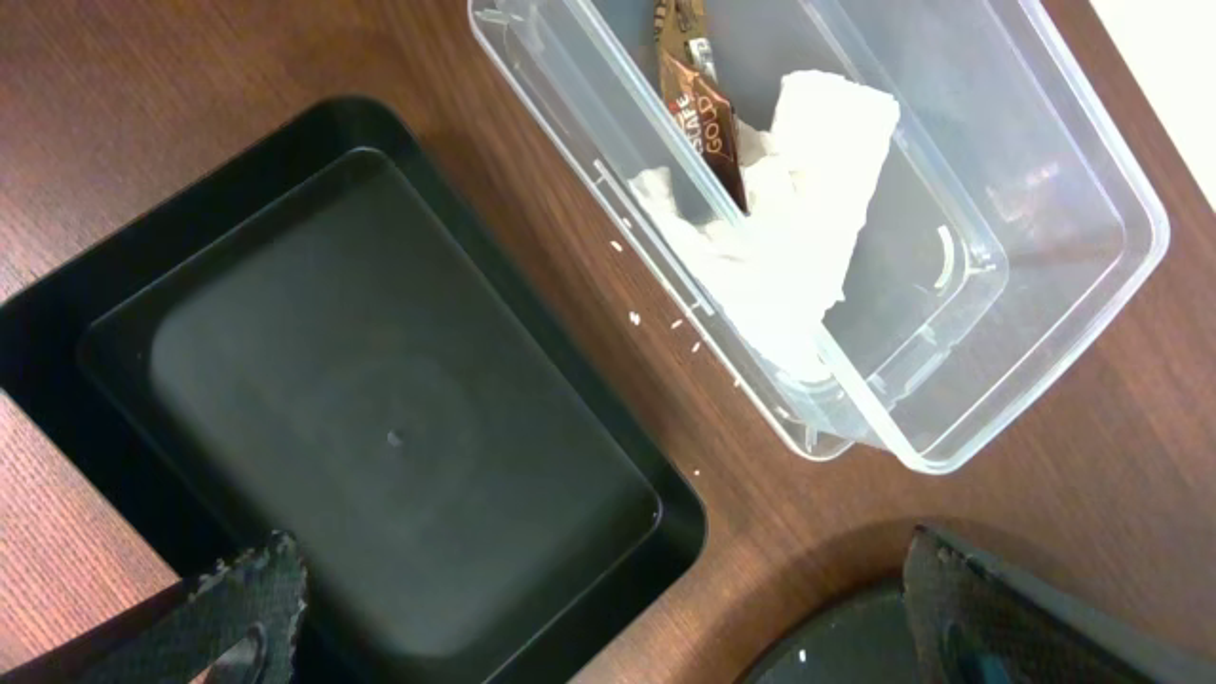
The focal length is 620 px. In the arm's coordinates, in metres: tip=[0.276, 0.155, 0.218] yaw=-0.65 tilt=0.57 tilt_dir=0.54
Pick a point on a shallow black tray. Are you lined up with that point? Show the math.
Shallow black tray: at (293, 363)
Where the gripper would land: (503, 438)
Error right in the picture ≈ -0.101 m
Error up in the picture ≈ 0.037 m
Picture right, in the arm's axes = (cos(yaw), sin(yaw)) = (cos(-0.65), sin(-0.65)) = (0.796, -0.605)
Picture up, in the arm's axes = (-sin(yaw), cos(yaw)) = (0.605, 0.796)
Move = error right × picture right + error up × picture up = -0.101 × (0.796, -0.605) + 0.037 × (0.605, 0.796) = (-0.058, 0.091) m
New position = tip + move = (0.276, 0.155) + (-0.058, 0.091) = (0.218, 0.246) m
Distance to move = √((-0.058)² + 0.091²) = 0.108 m
Lined up (within 0.02 m)? 0.108 ≥ 0.02, so no
